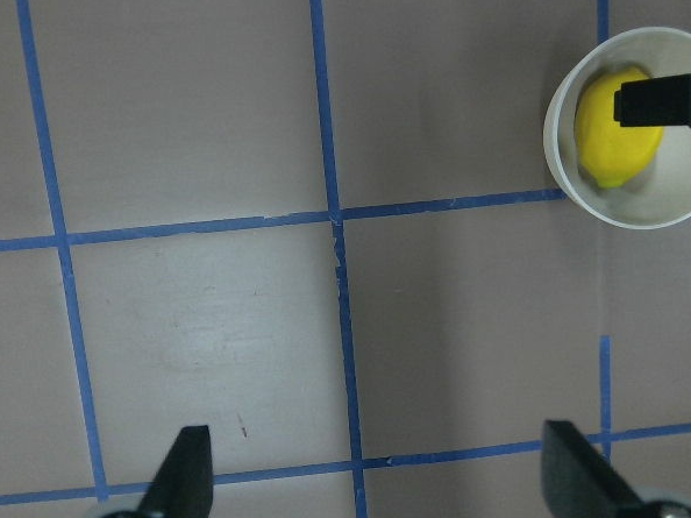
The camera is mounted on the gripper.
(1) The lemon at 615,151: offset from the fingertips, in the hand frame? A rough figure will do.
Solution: Right 21 cm / up 10 cm / forward 28 cm
